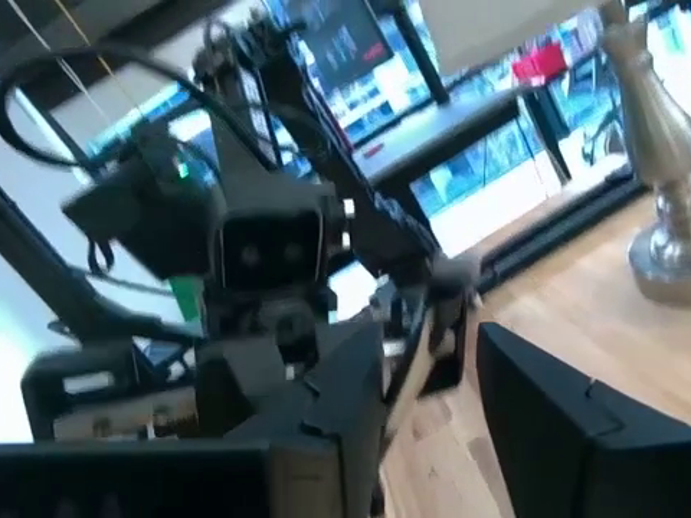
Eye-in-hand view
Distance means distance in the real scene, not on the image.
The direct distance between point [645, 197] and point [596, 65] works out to 265 cm.
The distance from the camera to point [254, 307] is 21 cm.
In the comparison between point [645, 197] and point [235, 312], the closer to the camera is point [235, 312].
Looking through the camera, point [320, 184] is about 22 cm away.
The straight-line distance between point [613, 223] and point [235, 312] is 54 cm.
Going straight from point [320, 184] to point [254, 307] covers 6 cm.
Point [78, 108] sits 329 cm from the camera.
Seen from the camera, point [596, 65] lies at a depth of 269 cm.
